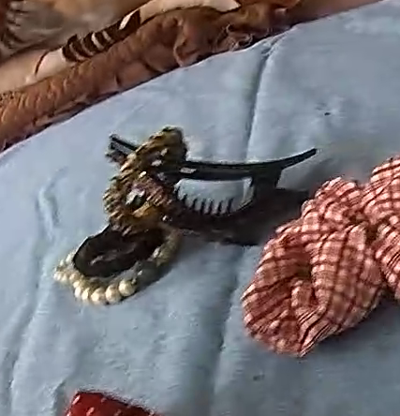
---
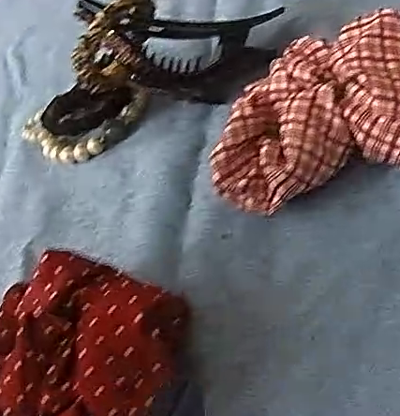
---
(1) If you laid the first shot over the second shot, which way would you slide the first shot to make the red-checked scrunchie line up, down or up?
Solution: up
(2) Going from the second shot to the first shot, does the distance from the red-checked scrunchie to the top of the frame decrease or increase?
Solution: increase
